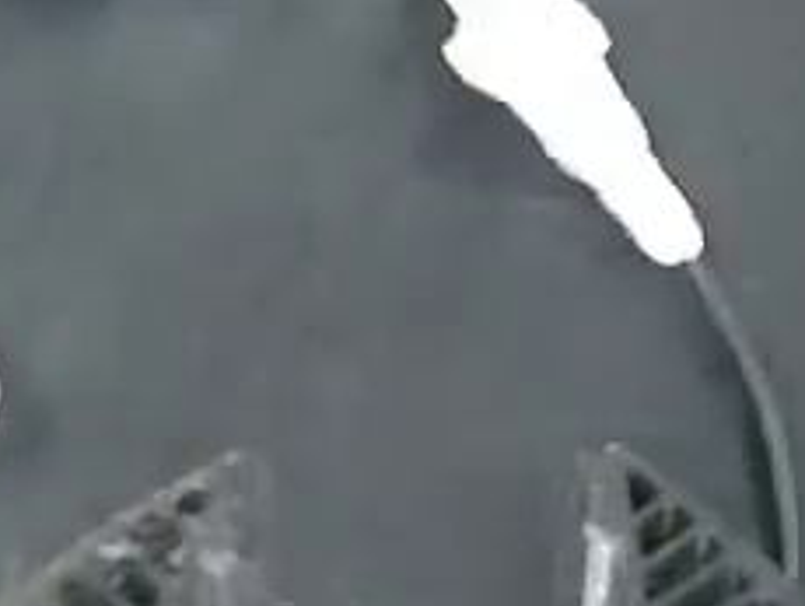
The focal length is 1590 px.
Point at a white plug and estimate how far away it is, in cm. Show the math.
Pixel: (526, 43)
Endpoints: (526, 124), (608, 38)
Size in pixels = √((608 - 526)² + (124 - 38)²) = 119 px
Real size ≈ 1.6 cm
Depth = focal length · real size / size in pixels = 1590 · 1.6 / 119 = 21.4 cm
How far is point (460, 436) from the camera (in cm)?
23.2
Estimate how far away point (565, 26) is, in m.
0.212
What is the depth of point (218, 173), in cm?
21.4
